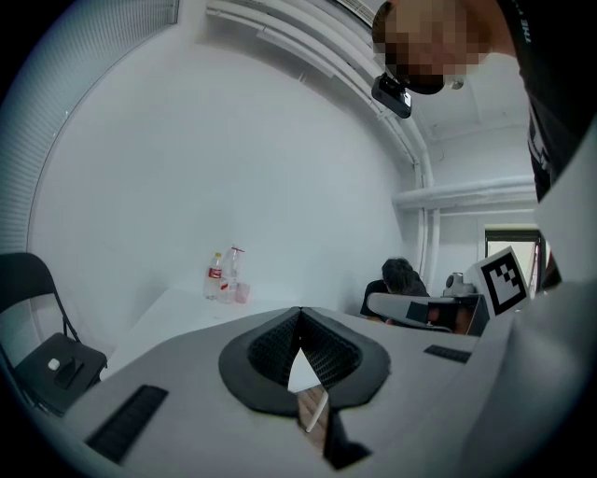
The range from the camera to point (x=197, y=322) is 15.8 in.
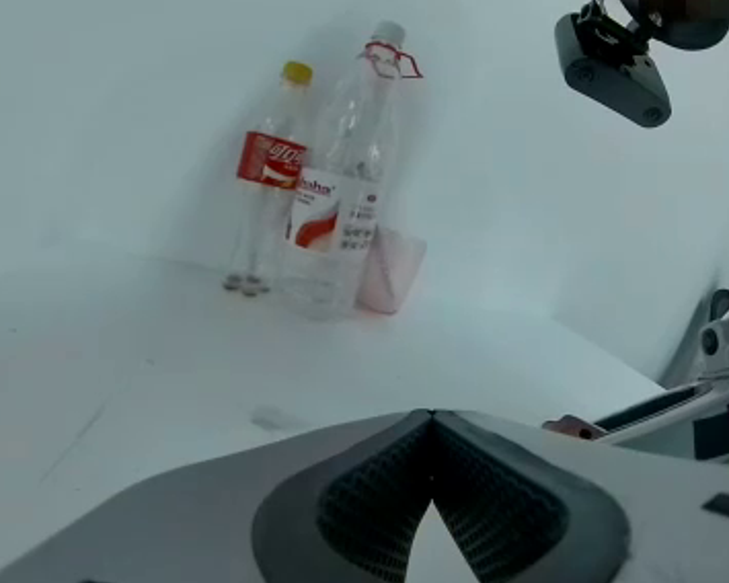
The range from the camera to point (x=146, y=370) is 8.5 in.
